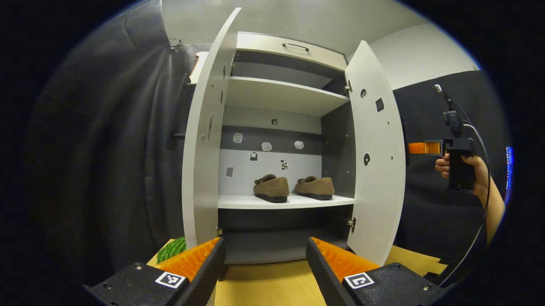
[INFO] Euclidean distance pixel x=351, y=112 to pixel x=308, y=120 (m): 0.26
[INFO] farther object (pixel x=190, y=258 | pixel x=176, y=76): pixel x=176, y=76
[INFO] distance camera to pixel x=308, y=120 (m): 0.80
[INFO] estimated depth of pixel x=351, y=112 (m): 0.58
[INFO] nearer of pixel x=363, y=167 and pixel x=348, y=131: pixel x=363, y=167
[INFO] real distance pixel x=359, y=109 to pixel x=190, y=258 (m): 0.63
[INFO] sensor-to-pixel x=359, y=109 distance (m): 0.52
